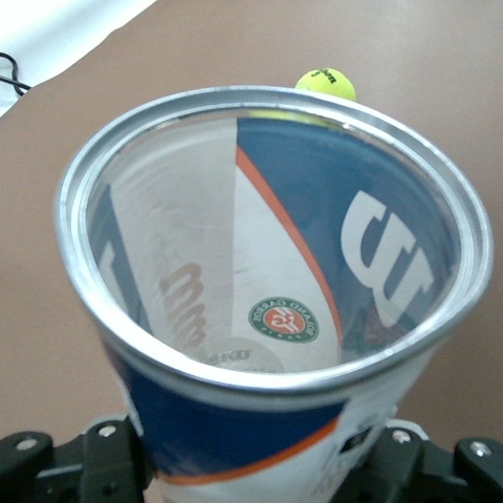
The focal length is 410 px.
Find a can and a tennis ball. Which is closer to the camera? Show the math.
Can: pixel (276, 250), depth ≈ 16.6 cm
Tennis ball: pixel (327, 81), depth ≈ 39.2 cm
Comparison: 16.6 < 39.2
Closer to the camera: can
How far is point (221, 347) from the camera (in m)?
0.20
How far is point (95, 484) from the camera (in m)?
0.09
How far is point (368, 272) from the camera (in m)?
0.15
